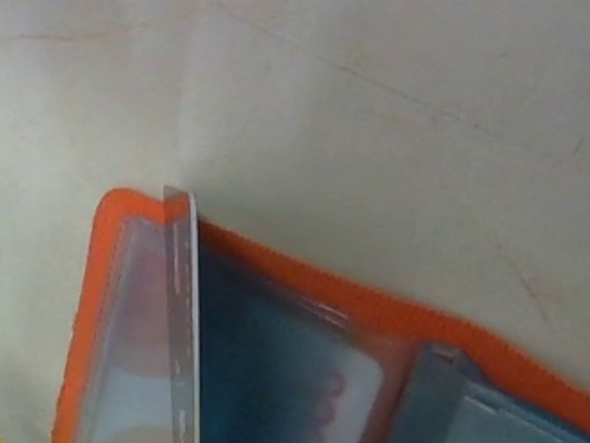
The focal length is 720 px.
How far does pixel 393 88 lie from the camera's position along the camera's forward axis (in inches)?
4.71

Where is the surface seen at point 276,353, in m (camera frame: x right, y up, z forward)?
(-0.003, -0.024, 0.132)

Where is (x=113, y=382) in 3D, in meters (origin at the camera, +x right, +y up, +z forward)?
(-0.040, -0.036, 0.152)

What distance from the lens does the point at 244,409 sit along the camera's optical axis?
0.136 meters

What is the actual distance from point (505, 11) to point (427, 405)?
6.3 centimetres

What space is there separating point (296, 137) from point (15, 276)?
8.0cm

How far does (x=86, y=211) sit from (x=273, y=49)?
54 millimetres

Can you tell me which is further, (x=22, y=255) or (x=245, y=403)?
(x=22, y=255)

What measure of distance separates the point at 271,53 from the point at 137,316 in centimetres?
6.0

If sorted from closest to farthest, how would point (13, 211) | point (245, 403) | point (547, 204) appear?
point (547, 204) < point (245, 403) < point (13, 211)

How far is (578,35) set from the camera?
108 millimetres

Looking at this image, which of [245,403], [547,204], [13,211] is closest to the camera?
[547,204]

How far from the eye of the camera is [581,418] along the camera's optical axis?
0.374 ft

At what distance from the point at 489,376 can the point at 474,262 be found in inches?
0.74

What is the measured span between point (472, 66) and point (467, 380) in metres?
0.050

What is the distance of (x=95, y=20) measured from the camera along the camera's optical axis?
0.465 feet

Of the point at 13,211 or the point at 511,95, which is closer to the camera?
the point at 511,95

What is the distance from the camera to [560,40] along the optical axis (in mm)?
109

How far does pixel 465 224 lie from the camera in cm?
11.8

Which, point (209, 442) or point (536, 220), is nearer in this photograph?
point (536, 220)

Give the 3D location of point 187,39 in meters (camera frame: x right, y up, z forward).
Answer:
(-0.020, 0.034, 0.134)

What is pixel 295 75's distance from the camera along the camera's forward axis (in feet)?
0.414

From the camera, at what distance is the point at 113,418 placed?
0.154 meters
